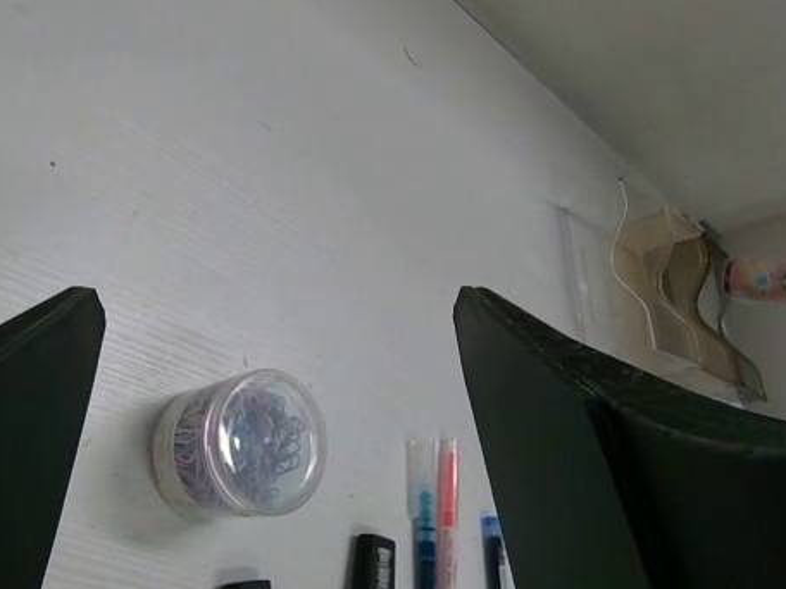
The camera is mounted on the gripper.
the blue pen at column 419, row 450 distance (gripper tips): 0.289 meters
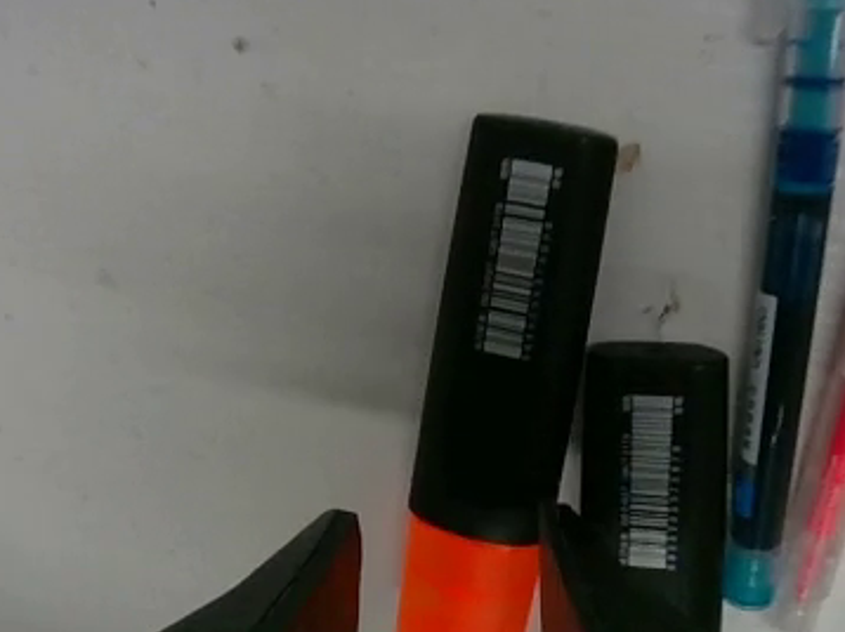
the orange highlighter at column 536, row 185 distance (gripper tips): 0.056 meters
